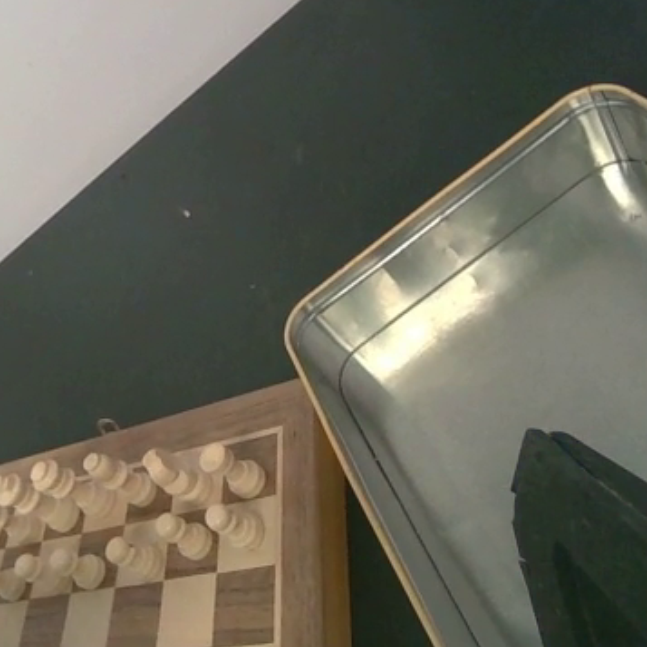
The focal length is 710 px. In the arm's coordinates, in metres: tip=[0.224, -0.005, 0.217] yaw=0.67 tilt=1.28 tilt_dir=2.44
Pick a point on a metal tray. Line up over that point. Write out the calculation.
Metal tray: pixel (608, 285)
Where the gripper would land: below the picture
Offset right in the picture ≈ 0.048 m
Offset up in the picture ≈ 0.156 m
Picture right, in the arm's axes = (cos(yaw), sin(yaw)) = (cos(0.67), sin(0.67)) = (0.784, 0.621)
Picture up, in the arm's axes = (-sin(yaw), cos(yaw)) = (-0.621, 0.784)
Move = offset right · picture right + offset up · picture up = 0.048 · (0.784, 0.621) + 0.156 · (-0.621, 0.784) = (-0.059, 0.152) m
New position = tip + move = (0.224, -0.005) + (-0.059, 0.152) = (0.165, 0.147) m
Distance to move = √((-0.059)² + 0.152²) = 0.163 m
Lined up to begin with (within 0.02 m)? 0.163 ≥ 0.02, so no
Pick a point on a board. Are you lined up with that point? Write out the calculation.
Board: pixel (269, 602)
Where the gripper would land: below the picture
Offset right in the picture ≈ -0.116 m
Offset up in the picture ≈ 0.047 m
Picture right, in the arm's axes = (cos(yaw), sin(yaw)) = (cos(0.67), sin(0.67)) = (0.784, 0.621)
Picture up, in the arm's axes = (-sin(yaw), cos(yaw)) = (-0.621, 0.784)
Move = offset right · picture right + offset up · picture up = -0.116 · (0.784, 0.621) + 0.047 · (-0.621, 0.784) = (-0.120, -0.035) m
New position = tip + move = (0.224, -0.005) + (-0.120, -0.035) = (0.104, -0.040) m
Distance to move = √((-0.120)² + (-0.035)²) = 0.125 m
Lined up (within 0.02 m)? 0.125 ≥ 0.02, so no
